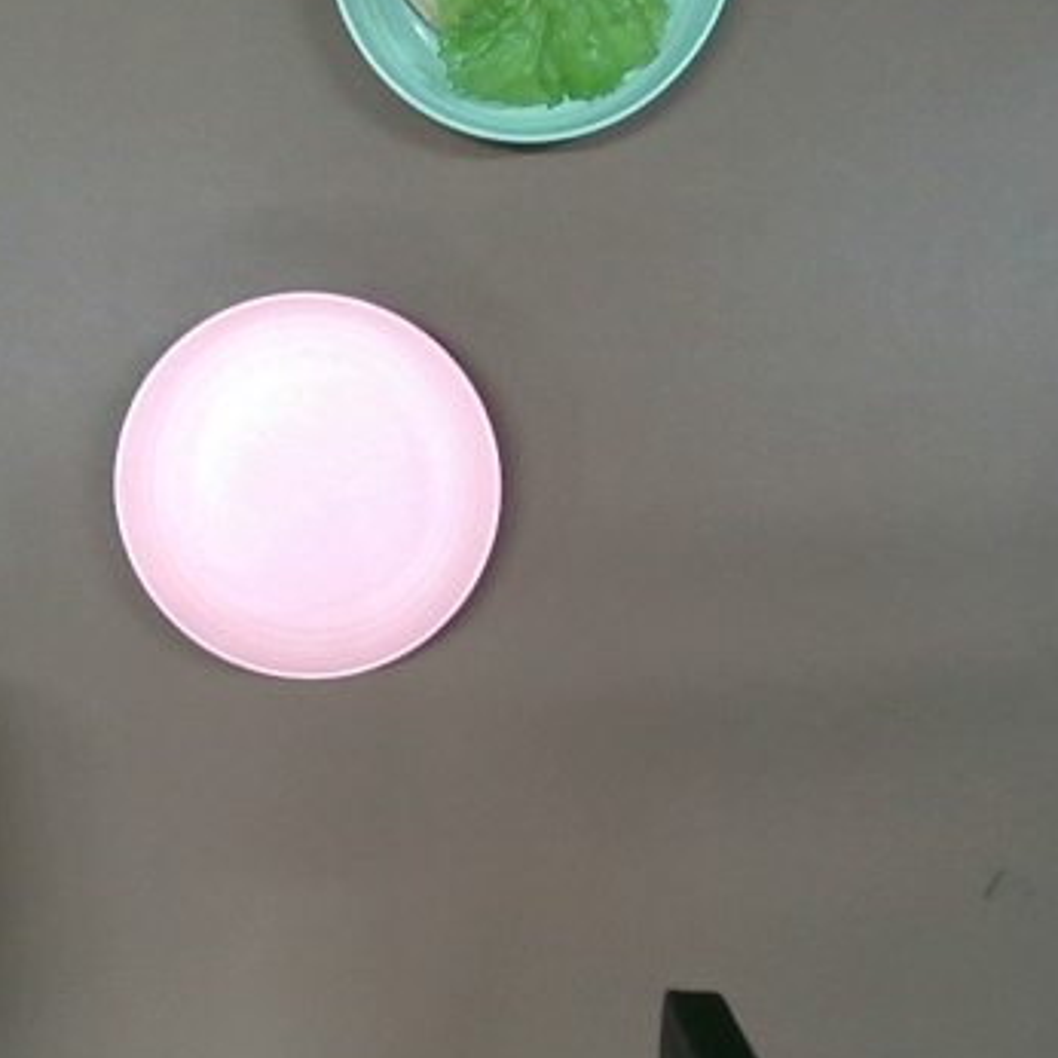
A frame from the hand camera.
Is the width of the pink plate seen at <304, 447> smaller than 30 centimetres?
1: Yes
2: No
1
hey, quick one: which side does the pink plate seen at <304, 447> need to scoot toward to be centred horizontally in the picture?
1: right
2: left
1
